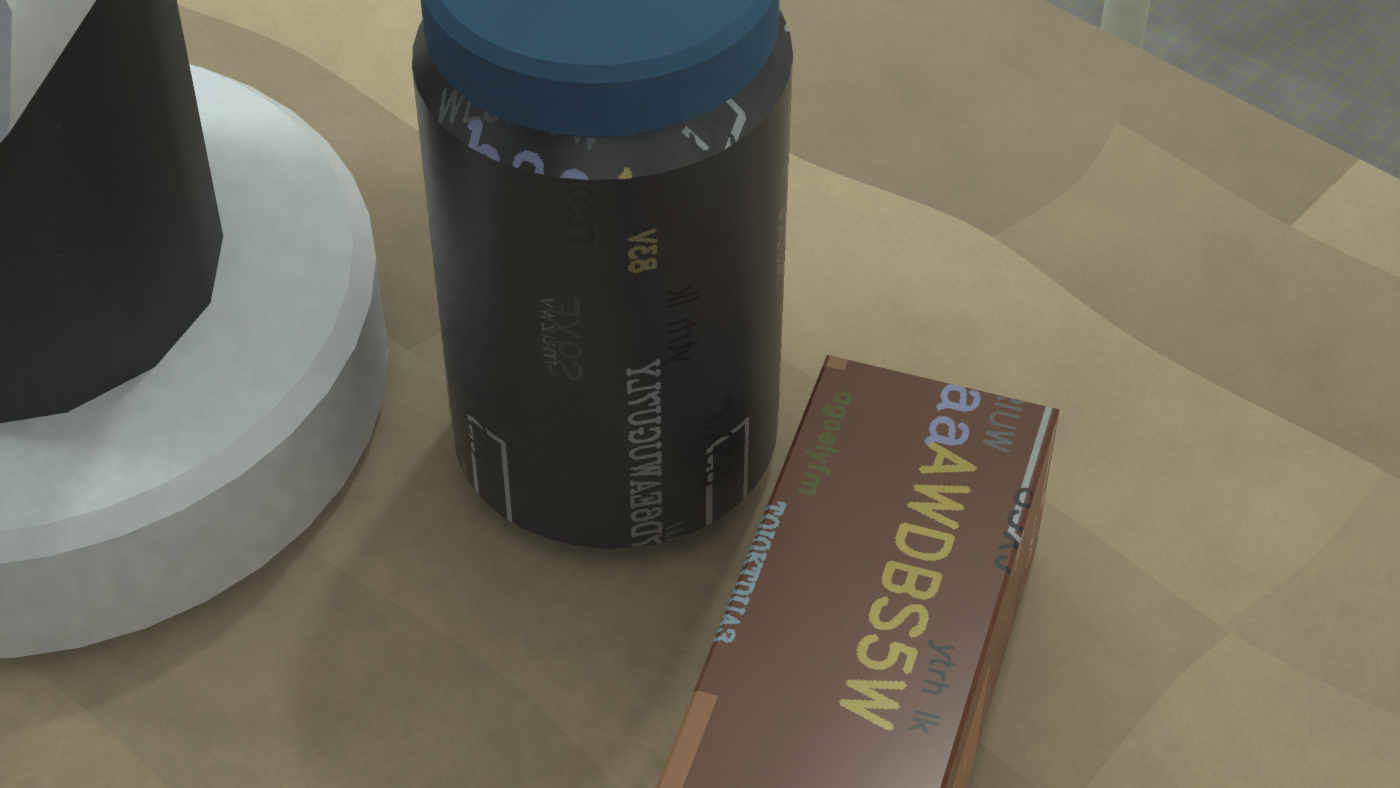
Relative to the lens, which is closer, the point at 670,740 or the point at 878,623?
the point at 878,623

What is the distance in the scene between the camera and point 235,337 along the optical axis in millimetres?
456

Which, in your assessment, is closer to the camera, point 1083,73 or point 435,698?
point 435,698

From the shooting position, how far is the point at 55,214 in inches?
16.26

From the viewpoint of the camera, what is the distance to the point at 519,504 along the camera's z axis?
1.502 ft

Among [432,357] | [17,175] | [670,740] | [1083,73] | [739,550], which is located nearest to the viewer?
[17,175]

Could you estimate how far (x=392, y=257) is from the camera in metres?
0.521

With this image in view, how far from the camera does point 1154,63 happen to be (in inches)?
22.22

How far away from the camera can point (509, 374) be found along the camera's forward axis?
0.431 meters

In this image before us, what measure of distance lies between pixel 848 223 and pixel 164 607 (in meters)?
0.172

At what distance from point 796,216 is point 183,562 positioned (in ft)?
0.525

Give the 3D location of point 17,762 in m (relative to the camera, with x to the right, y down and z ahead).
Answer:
(-0.122, 0.066, 0.434)

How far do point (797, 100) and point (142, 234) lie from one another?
177mm

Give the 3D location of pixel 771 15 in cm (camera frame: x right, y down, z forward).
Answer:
(1.2, -6.1, 39.4)

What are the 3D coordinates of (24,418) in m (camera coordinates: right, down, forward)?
(-0.123, 0.004, 0.442)

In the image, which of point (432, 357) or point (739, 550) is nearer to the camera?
point (739, 550)

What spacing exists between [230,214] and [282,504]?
63 mm

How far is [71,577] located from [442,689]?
6.9cm

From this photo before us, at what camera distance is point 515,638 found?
45.3cm

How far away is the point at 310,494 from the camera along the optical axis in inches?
18.16

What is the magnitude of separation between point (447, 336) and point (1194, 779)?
0.156 meters

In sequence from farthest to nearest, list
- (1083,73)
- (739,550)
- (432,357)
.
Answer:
(1083,73) → (432,357) → (739,550)

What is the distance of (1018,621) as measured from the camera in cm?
45.6
